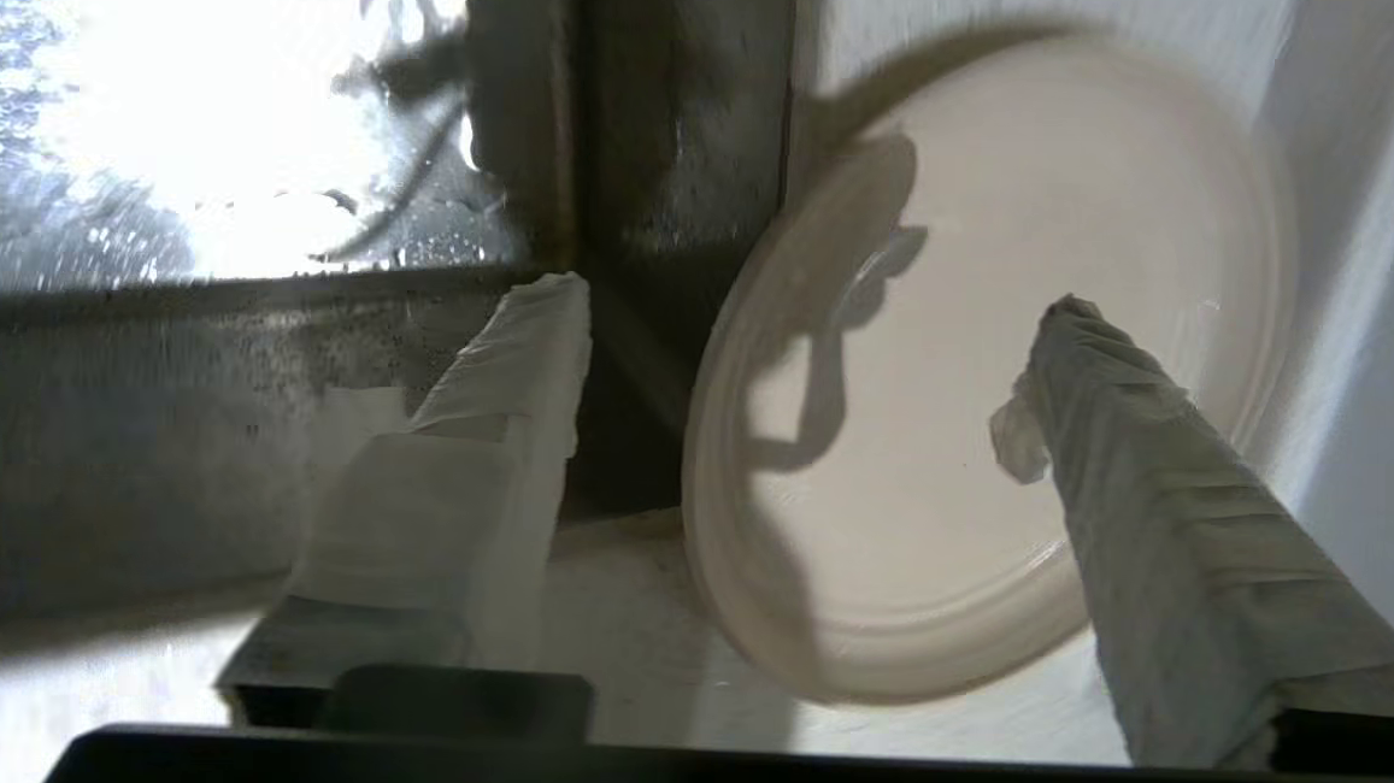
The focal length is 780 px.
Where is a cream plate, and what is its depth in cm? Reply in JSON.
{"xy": [964, 431], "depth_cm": 25.0}
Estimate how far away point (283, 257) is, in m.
0.349
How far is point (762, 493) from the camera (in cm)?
21.8
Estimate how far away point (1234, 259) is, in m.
0.240
